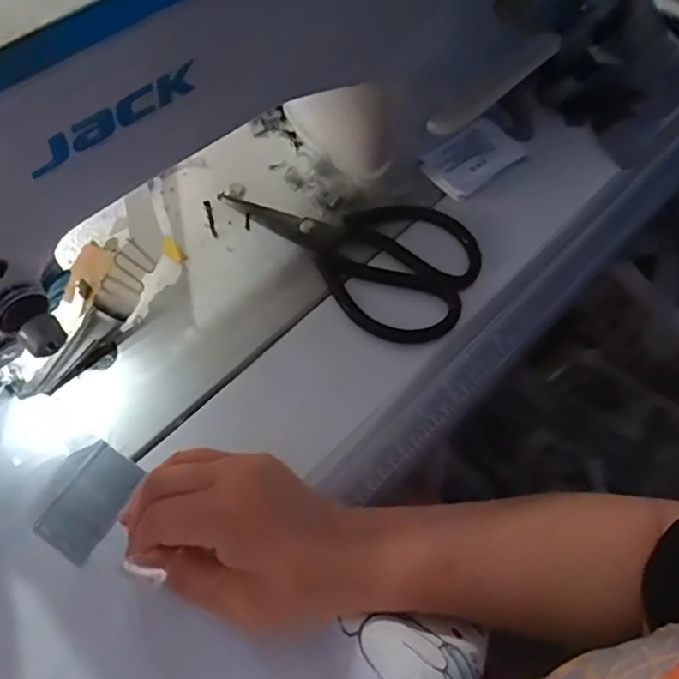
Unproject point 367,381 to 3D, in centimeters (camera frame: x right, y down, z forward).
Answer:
(1.8, 2.6, 38.3)

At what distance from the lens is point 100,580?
327mm

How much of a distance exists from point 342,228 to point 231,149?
11.0 centimetres

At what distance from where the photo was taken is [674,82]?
0.570 m

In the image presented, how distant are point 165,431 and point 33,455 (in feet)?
0.246

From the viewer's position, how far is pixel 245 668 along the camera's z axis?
323 millimetres

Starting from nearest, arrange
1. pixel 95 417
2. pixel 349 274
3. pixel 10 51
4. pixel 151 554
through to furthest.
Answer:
pixel 10 51, pixel 151 554, pixel 95 417, pixel 349 274

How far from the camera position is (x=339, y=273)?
416 mm

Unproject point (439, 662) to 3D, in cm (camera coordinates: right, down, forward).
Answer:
(5.1, 16.4, 30.5)

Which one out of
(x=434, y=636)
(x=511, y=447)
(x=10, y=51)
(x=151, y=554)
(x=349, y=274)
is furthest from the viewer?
(x=511, y=447)

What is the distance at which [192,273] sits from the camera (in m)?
0.417

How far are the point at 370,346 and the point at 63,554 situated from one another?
8.46 inches

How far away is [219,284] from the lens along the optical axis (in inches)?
16.32

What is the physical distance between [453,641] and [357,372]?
0.164 m

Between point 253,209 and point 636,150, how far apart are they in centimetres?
31.6

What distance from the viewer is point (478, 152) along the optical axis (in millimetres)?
454

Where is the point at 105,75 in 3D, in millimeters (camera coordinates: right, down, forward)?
(-87, -98, 223)

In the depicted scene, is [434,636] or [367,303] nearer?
[434,636]

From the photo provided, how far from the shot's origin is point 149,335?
0.399m

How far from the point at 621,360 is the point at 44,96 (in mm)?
660

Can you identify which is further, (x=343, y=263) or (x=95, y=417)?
(x=343, y=263)

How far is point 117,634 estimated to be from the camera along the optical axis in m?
0.318

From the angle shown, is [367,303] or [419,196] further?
[419,196]
